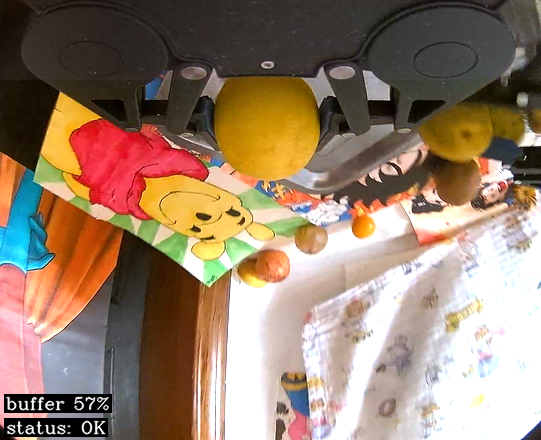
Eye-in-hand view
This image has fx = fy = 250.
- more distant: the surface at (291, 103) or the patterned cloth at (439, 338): the patterned cloth at (439, 338)
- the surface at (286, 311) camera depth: 18.7 in
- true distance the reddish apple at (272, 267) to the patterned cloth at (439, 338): 12.0 in
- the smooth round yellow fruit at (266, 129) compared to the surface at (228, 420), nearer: the smooth round yellow fruit at (266, 129)
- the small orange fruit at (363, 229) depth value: 13.0 in
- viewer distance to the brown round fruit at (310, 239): 13.8 in
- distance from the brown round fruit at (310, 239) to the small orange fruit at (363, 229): 3.0 in
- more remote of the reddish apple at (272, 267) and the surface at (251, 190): the reddish apple at (272, 267)
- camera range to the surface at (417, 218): 13.7 in
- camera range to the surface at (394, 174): 10.3 in
